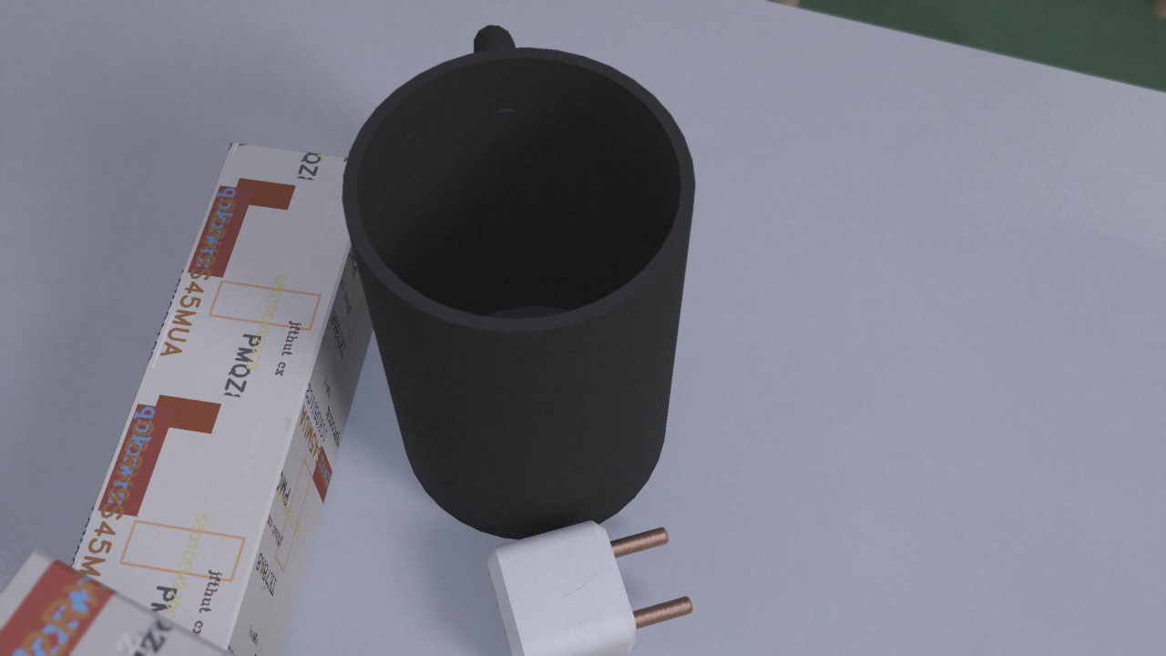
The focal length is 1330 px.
What is the true 3D distance from the plug near (572, 592) to the mug near (516, 237), in cm? Roughly is fine.
Answer: 9 centimeters
how far away is the mug near (516, 237) from the camera in this shot
Measure in cm. Roughly is fine.
Answer: 35 centimeters
From this vantage point, how far off is the plug near (572, 592), in cm? Roughly is fine.
Answer: 32 centimeters
Is the point at (229, 343) set back farther from the camera than the point at (171, 282)? Yes or no?
Answer: no
farther from camera: the point at (278, 409) or the point at (422, 353)?
Answer: the point at (278, 409)
From this vantage point, how far off is the point at (337, 427), in cm? Roughly is fine.
Answer: 36 centimeters
